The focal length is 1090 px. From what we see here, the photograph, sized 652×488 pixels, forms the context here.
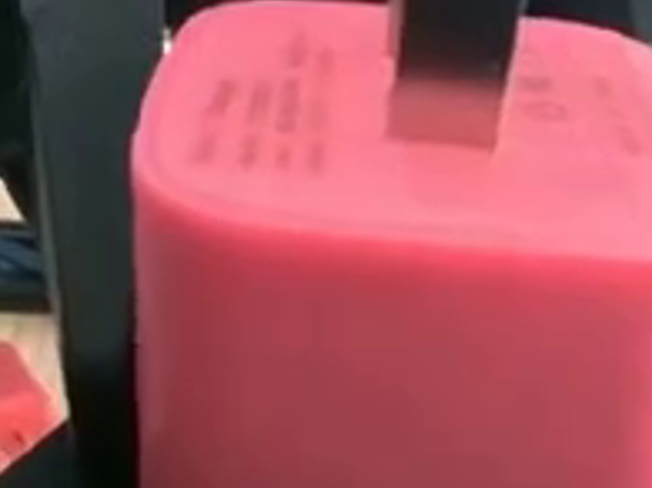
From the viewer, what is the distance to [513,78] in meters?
0.070

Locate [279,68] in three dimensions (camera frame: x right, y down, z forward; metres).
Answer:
(-0.003, -0.011, 0.068)

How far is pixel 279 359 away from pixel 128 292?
21 mm

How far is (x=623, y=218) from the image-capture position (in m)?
0.060

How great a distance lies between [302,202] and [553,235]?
13 mm

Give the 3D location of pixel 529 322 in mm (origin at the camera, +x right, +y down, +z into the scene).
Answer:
(11, 4, 60)

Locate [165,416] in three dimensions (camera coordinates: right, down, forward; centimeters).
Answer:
(-1.0, 1.0, 6.6)

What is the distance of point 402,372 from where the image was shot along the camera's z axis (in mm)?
61

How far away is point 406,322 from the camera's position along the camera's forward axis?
0.060 m

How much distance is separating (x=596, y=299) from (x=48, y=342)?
0.545 meters

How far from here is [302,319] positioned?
2.35 inches

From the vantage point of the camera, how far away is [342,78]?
0.067m

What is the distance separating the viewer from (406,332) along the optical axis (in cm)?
6.0

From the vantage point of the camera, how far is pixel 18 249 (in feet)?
1.988

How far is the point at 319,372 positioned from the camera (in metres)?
0.062
